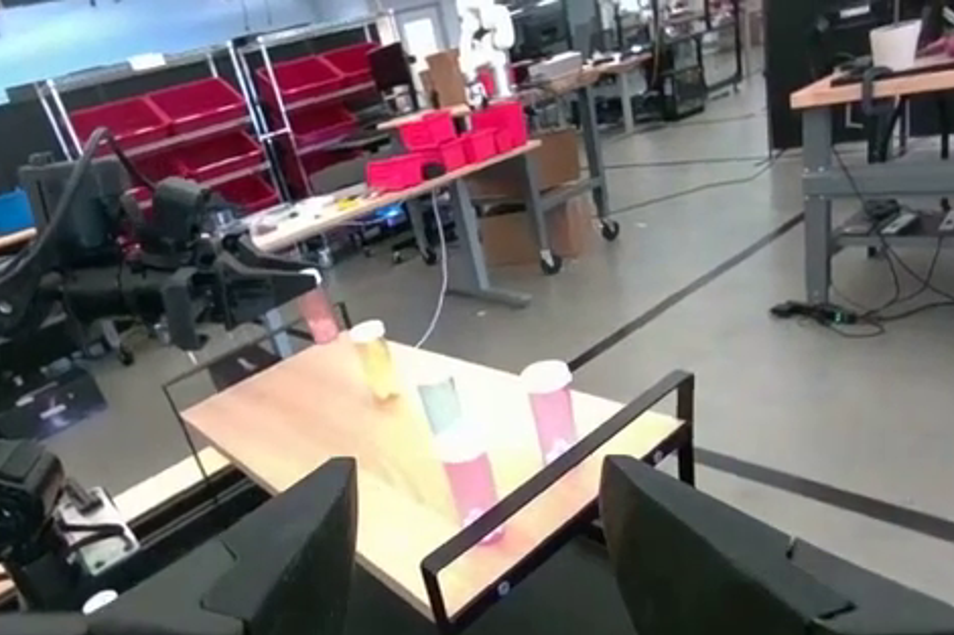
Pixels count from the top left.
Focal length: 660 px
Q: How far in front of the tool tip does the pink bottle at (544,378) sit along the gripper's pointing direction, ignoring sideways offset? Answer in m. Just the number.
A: 0.247
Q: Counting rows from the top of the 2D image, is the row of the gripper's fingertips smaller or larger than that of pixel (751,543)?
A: Smaller
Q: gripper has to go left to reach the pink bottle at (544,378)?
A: No
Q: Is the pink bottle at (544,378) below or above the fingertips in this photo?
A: Above
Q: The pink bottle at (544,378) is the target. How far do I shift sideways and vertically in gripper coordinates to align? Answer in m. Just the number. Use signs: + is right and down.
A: (0.062, 0.078)
